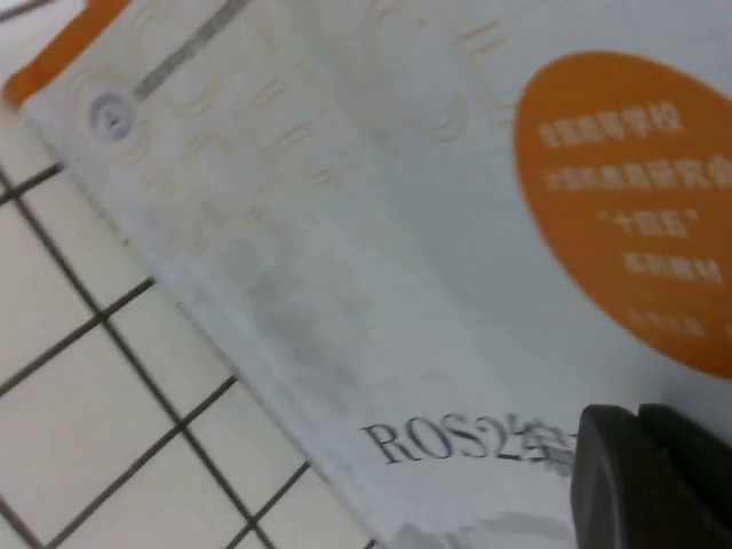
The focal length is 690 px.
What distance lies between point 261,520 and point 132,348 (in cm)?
7.5

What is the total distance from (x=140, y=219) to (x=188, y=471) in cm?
8.3

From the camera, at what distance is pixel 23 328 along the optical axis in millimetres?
203

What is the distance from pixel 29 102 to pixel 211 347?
93 mm

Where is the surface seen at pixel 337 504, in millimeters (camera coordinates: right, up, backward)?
(-9, -81, -254)

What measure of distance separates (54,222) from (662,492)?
7.35 inches

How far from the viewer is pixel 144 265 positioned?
22.3cm

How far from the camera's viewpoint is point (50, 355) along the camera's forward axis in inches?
8.13

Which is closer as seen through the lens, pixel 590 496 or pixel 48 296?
pixel 590 496

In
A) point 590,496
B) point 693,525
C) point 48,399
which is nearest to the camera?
point 693,525

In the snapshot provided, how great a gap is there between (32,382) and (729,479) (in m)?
0.183

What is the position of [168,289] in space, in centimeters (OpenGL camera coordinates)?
(-6.3, -0.2, -22.6)

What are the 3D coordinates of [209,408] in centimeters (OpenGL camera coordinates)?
(-5.1, -4.2, -23.2)

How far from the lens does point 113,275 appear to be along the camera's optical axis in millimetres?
219

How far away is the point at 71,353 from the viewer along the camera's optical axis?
0.210m

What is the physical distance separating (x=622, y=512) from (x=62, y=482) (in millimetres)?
174

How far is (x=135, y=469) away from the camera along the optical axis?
0.712ft

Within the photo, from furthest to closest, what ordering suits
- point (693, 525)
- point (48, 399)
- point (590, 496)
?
1. point (48, 399)
2. point (590, 496)
3. point (693, 525)

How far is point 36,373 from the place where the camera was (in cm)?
20.4

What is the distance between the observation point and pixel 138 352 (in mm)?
221

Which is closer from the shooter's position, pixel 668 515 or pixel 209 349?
pixel 668 515

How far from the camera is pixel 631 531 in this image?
0.077 metres
